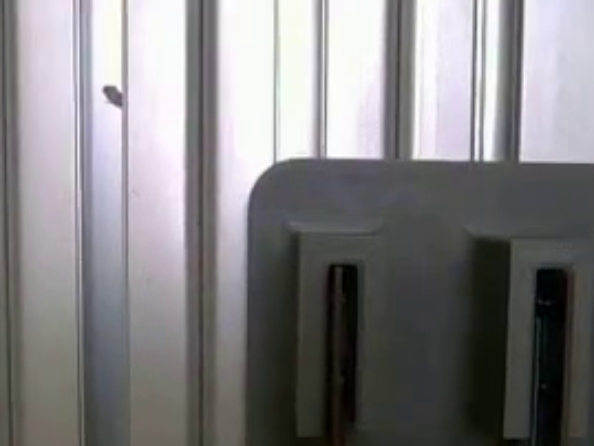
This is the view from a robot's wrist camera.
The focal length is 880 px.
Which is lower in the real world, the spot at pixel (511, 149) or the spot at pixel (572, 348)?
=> The spot at pixel (511, 149) is lower.
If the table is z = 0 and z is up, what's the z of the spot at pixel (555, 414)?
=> It's 2.7 cm up.
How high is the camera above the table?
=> It's 17.8 cm up.
